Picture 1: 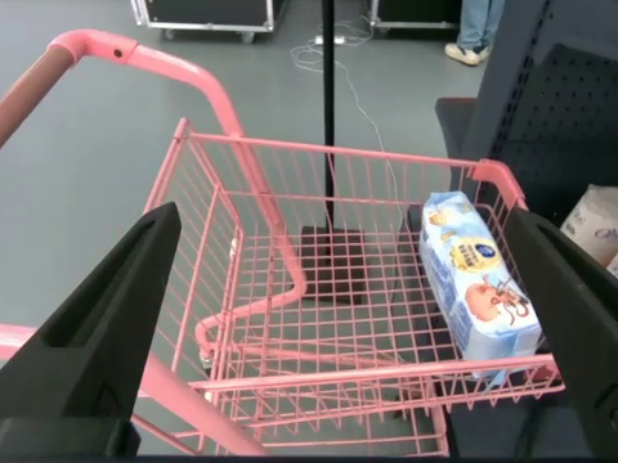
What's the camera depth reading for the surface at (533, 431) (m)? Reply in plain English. Looks like 0.914 metres.
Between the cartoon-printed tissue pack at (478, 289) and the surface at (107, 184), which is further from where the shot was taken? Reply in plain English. The surface at (107, 184), I'd say.
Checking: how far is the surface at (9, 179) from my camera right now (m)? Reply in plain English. Approximately 1.554 metres.
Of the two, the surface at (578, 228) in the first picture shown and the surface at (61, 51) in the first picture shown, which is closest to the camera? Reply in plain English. The surface at (61, 51) in the first picture shown is closest.
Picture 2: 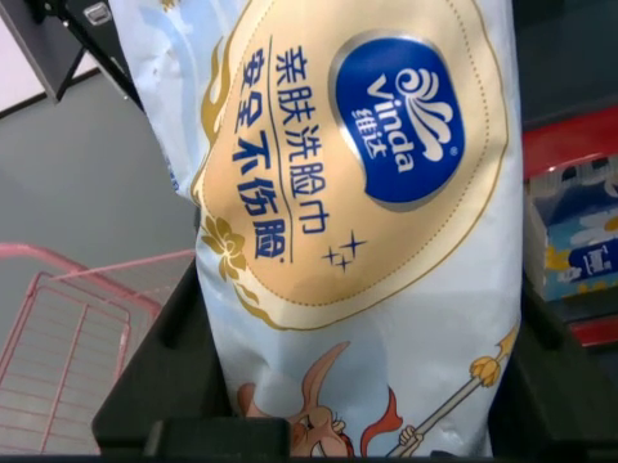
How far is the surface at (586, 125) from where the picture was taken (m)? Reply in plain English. I'd estimate 0.343 metres.
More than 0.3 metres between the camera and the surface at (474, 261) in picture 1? Yes.
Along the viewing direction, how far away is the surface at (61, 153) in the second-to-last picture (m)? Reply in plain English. Around 1.656 metres.
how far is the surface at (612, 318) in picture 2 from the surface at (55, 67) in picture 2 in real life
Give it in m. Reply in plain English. roughly 1.042 metres
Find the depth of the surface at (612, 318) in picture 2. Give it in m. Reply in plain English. About 0.618 metres from the camera.
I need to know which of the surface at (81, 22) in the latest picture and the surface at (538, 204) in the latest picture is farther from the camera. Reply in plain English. It would be the surface at (81, 22) in the latest picture.
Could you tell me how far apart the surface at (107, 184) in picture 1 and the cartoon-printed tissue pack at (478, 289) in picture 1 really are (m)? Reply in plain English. It comes to 1.436 metres.
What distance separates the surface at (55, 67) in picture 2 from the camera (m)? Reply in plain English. 0.824 metres or so.
